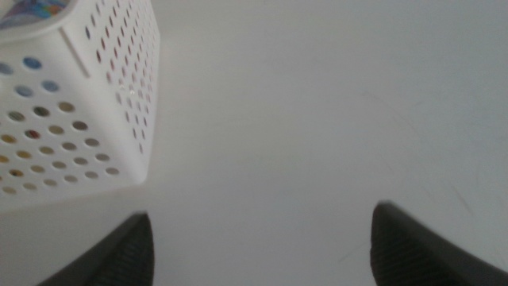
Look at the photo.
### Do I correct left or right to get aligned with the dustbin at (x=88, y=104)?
left

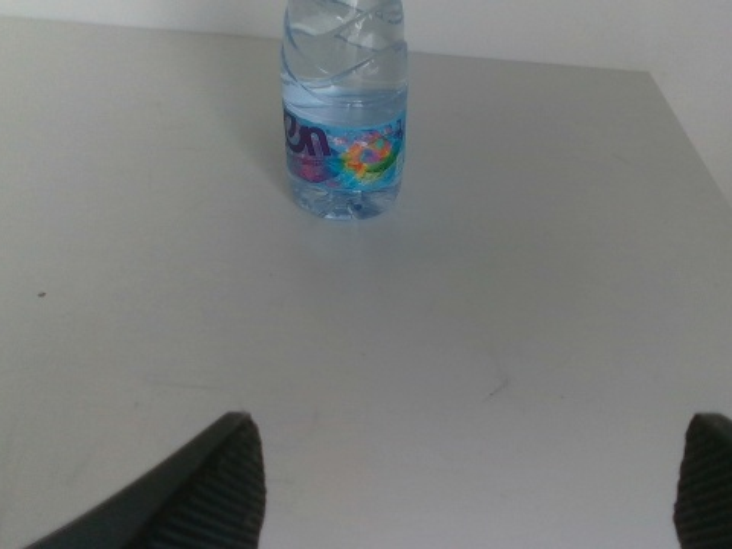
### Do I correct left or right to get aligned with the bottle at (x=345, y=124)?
left

